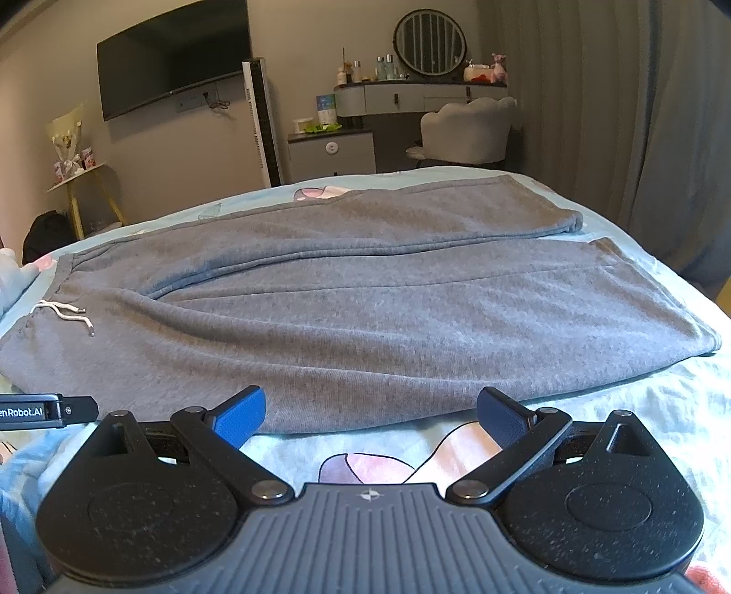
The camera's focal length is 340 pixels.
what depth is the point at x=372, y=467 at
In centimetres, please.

18.4 centimetres

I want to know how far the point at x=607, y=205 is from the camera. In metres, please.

1.003 metres

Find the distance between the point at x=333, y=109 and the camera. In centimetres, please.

162.4 centimetres

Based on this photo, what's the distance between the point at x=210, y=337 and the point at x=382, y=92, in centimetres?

153.7 centimetres

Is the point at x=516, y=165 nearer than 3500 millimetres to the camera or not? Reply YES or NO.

YES

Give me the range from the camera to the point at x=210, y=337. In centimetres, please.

27.8 centimetres

